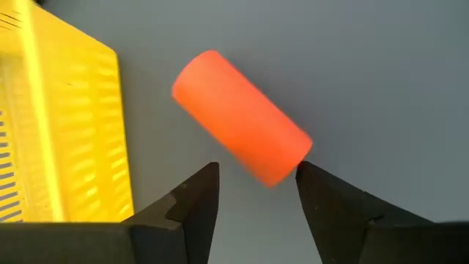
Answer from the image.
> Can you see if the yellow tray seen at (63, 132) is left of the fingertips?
Yes
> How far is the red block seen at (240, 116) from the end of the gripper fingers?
Approx. 3.0 cm
